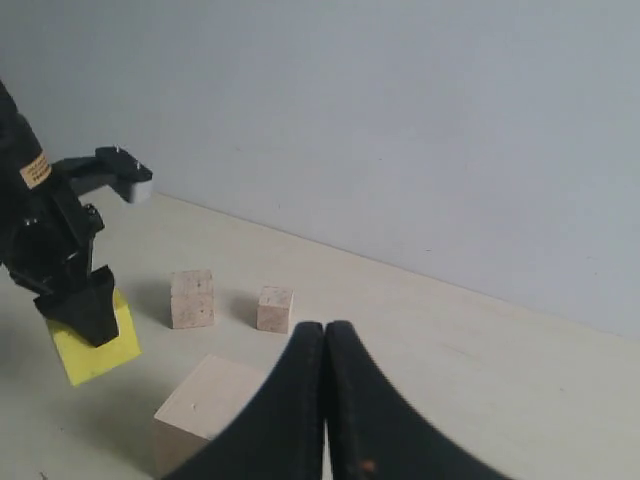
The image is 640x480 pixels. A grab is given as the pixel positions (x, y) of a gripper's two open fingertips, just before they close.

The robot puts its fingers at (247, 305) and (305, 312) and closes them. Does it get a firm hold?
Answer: Yes

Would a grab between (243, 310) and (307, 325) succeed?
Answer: Yes

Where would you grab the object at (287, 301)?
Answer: [[251, 312], [299, 318]]

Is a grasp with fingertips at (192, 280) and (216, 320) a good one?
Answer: Yes

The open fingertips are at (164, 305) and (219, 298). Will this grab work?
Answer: Yes

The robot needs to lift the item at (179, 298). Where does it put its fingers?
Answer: [[162, 303], [221, 298]]

